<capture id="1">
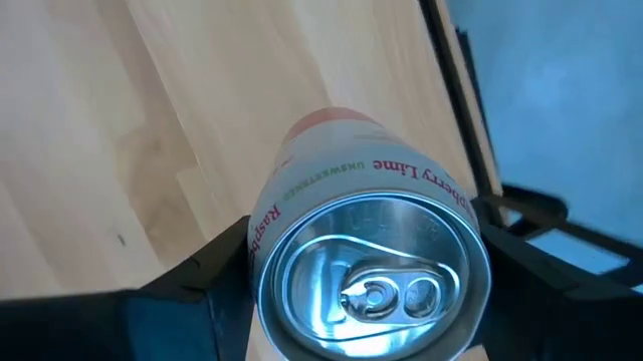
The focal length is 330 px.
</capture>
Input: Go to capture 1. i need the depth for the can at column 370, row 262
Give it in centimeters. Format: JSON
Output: {"answer_cm": 7.1}
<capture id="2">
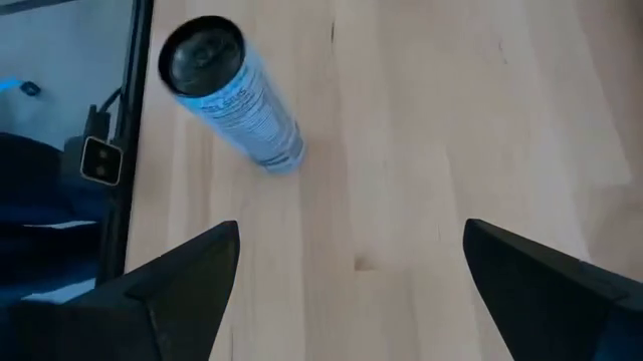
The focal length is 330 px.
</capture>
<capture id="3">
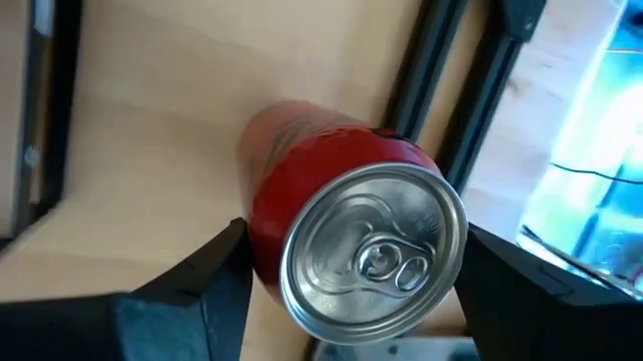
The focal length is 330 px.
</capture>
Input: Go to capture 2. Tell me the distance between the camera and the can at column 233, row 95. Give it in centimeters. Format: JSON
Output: {"answer_cm": 18.5}
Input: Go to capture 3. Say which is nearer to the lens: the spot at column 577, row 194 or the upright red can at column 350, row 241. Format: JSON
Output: {"answer": "upright red can at column 350, row 241"}
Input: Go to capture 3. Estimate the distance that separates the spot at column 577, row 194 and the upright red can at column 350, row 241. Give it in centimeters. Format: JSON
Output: {"answer_cm": 178.6}
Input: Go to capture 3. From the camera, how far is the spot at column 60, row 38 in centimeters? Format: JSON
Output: {"answer_cm": 15.6}
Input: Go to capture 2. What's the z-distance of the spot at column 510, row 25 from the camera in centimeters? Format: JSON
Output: {"answer_cm": 31.9}
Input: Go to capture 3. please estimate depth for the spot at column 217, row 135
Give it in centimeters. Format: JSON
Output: {"answer_cm": 19.5}
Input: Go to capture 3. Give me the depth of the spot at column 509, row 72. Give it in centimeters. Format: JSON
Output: {"answer_cm": 22.3}
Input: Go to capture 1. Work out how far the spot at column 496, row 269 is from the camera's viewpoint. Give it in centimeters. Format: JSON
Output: {"answer_cm": 7.4}
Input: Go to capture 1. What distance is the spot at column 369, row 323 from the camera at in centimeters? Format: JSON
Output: {"answer_cm": 7.6}
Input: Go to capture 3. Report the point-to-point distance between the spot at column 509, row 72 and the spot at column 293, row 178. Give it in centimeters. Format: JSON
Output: {"answer_cm": 20.7}
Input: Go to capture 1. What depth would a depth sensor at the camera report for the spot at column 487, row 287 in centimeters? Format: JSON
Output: {"answer_cm": 7.3}
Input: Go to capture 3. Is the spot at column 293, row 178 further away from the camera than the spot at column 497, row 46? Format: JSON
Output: {"answer": false}
